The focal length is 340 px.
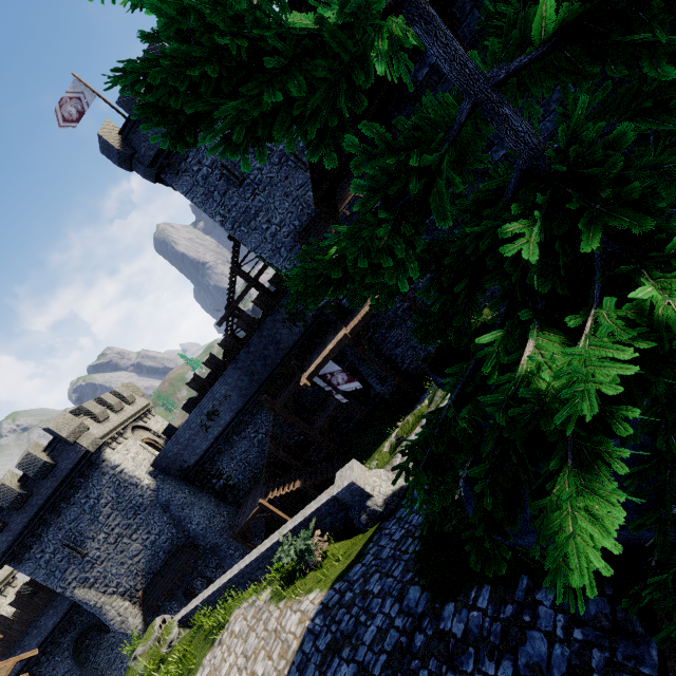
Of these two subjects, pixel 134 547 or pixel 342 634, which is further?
pixel 134 547

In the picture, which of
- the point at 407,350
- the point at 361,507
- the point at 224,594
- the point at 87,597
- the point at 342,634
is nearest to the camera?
the point at 342,634

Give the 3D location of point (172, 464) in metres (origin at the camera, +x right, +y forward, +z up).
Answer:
(-12.59, 25.73, -9.61)

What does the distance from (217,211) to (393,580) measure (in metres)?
20.0

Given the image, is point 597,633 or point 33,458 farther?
point 33,458

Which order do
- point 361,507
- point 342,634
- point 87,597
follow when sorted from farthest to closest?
point 87,597 → point 361,507 → point 342,634

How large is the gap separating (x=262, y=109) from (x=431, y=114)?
6.54ft

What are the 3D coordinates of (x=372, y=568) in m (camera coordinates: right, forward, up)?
(0.87, 8.59, -5.87)

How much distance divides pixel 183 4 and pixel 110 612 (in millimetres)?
34510

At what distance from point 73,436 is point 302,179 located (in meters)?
22.4

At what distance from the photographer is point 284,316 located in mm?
23922

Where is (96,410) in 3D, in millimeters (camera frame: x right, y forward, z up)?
(-18052, 25281, -5412)

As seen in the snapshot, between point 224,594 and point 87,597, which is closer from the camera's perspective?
point 224,594

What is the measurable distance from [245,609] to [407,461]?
12760 mm

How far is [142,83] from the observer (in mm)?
1487

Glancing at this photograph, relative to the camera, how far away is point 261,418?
26.0 metres

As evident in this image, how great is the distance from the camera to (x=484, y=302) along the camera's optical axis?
20.8 metres

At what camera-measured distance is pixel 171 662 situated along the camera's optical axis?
12617mm

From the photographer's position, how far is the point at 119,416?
27594 mm

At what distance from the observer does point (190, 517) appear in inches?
963

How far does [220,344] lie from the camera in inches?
984

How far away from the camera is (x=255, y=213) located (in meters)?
20.2

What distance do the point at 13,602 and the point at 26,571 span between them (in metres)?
5.54
